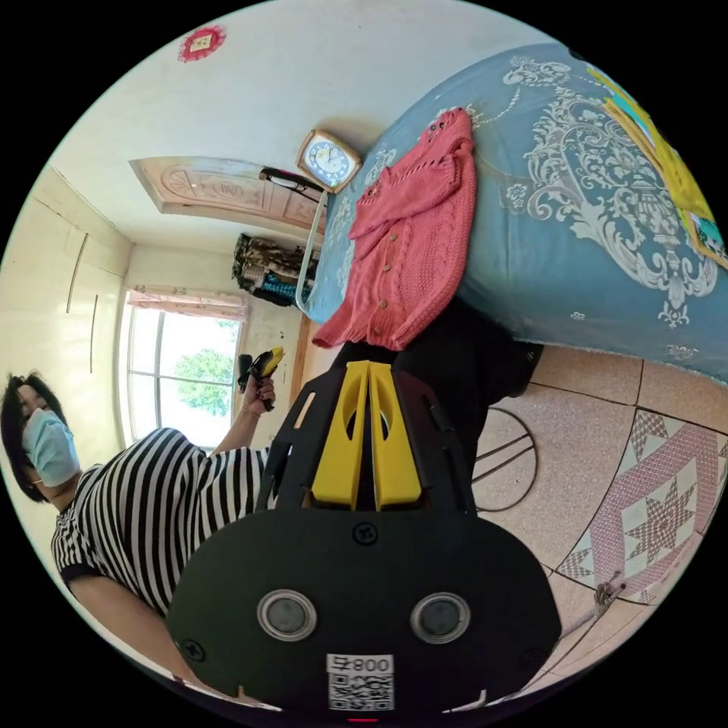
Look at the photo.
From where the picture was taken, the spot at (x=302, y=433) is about 8 centimetres away.
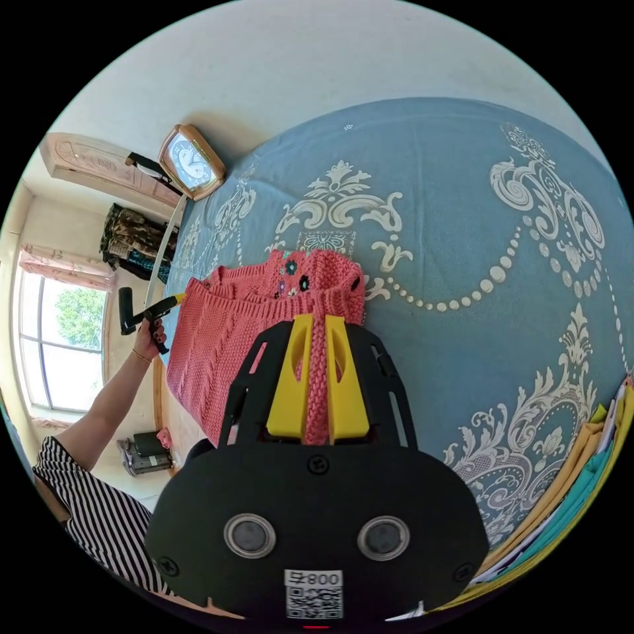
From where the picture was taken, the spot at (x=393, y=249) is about 22 centimetres away.
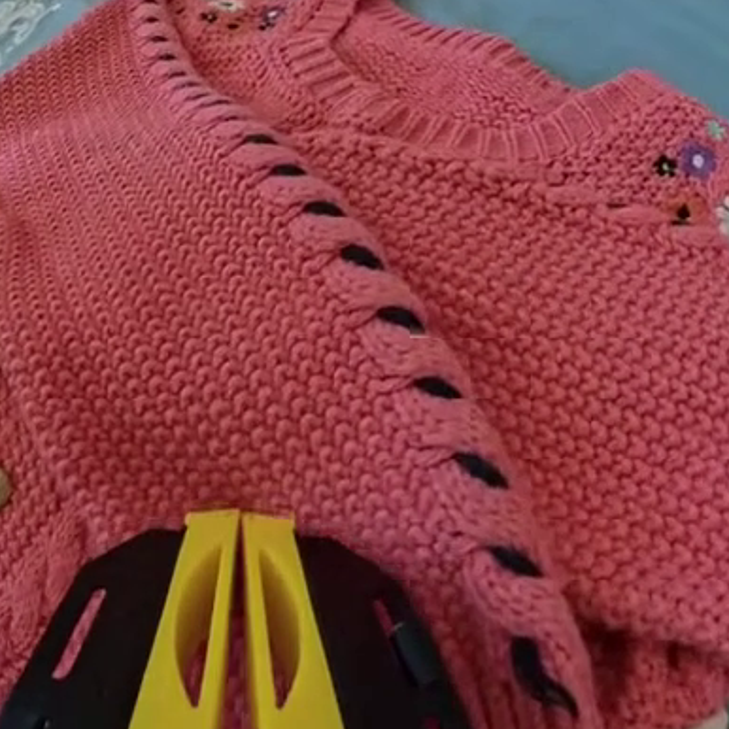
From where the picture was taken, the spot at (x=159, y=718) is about 6 centimetres away.
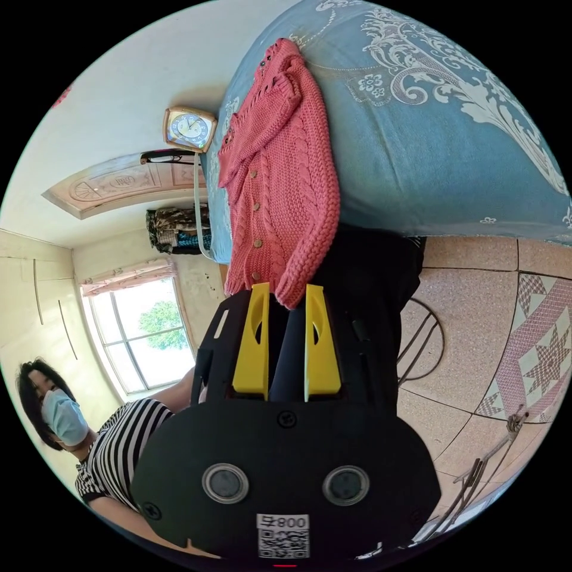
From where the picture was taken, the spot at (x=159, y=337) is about 270 centimetres away.
